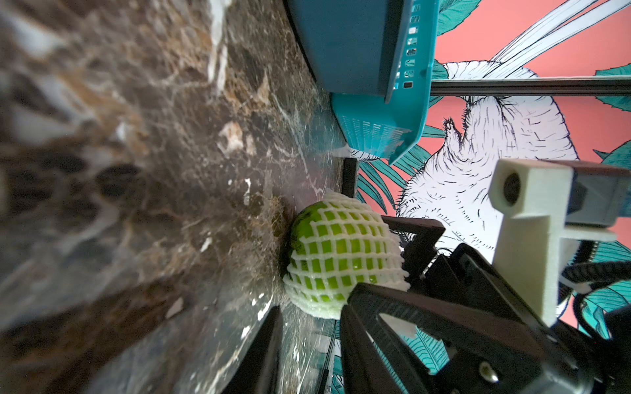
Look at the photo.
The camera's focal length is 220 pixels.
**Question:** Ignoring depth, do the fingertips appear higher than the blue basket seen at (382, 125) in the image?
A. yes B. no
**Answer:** B. no

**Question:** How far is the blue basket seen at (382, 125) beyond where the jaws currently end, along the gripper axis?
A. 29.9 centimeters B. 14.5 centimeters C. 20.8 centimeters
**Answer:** C. 20.8 centimeters

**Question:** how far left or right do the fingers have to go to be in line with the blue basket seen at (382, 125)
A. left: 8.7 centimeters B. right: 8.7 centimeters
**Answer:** B. right: 8.7 centimeters

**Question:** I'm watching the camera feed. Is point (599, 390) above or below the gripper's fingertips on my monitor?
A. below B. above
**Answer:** A. below

